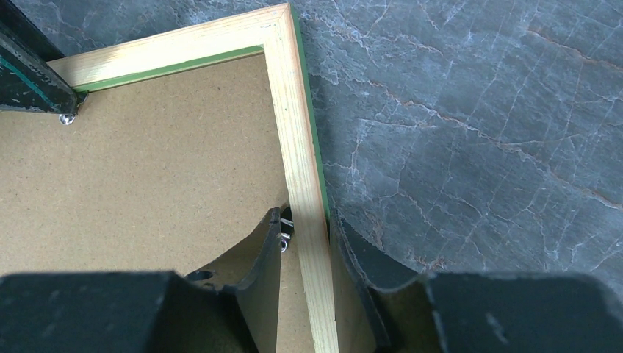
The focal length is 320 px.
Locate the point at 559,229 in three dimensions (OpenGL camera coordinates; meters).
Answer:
(0.116, -0.024, -0.145)

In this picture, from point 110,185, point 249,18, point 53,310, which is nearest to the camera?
point 53,310

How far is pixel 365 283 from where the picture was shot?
0.06 meters

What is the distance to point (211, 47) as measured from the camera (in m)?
0.14

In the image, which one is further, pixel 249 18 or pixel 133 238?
pixel 133 238

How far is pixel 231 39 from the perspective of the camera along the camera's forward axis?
141 millimetres

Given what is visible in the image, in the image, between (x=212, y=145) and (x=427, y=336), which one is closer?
(x=427, y=336)

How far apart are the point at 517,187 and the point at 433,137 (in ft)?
0.15

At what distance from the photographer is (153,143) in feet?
0.53

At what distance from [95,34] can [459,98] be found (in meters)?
0.19

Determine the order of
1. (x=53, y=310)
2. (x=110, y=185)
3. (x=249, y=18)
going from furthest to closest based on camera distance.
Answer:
1. (x=110, y=185)
2. (x=249, y=18)
3. (x=53, y=310)

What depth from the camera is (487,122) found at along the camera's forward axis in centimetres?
14.6

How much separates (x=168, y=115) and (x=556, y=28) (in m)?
0.18

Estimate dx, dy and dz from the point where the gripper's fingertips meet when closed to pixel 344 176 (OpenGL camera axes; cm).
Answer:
(1.9, 1.8, -0.9)

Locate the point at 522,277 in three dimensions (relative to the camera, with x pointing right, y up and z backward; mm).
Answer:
(23, -11, -33)

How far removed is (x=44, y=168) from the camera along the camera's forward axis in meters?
0.17

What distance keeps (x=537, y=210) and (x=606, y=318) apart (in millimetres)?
139

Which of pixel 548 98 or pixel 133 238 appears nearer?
pixel 548 98

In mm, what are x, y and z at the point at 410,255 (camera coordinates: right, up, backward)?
(50, -39, -157)

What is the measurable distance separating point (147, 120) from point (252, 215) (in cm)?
7.2

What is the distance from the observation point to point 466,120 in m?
0.15

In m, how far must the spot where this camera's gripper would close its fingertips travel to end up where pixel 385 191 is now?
0.04

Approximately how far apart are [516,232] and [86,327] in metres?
0.17

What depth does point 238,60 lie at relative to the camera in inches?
5.91

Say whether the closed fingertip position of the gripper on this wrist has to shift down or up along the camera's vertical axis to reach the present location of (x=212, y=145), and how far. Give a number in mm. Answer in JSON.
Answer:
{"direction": "up", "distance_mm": 33}

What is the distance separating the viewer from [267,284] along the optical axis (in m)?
0.09

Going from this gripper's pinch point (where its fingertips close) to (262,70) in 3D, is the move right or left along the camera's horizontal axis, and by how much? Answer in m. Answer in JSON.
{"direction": "left", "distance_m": 0.021}
